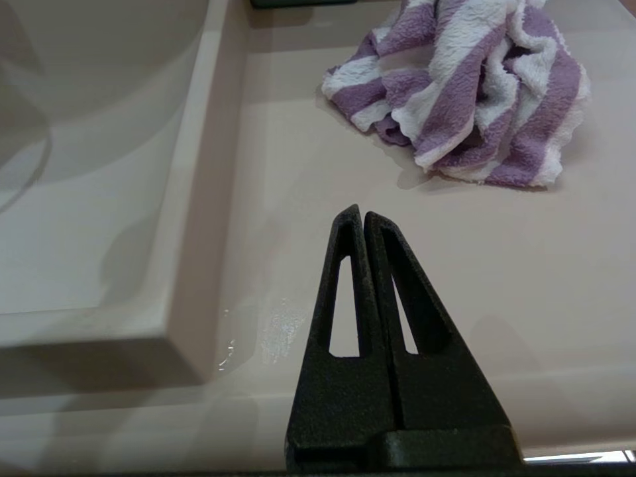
[INFO] Euclidean distance the point at x=562, y=269 to the counter at pixel x=572, y=265 (mm): 6
[INFO] distance from camera to the counter at pixel x=572, y=265 (mm): 228
[INFO] camera depth of the point at x=172, y=240 (mm): 217
[INFO] proximity winner the point at x=562, y=269 vs the point at x=126, y=174: point at x=562, y=269
[INFO] distance camera to the purple-and-white striped towel at pixel x=466, y=99 (mm): 235
[INFO] farther from camera (the point at x=601, y=236 vs the point at x=118, y=436): point at x=601, y=236
[INFO] deeper object, the point at x=405, y=220 vs the point at x=277, y=399: point at x=405, y=220
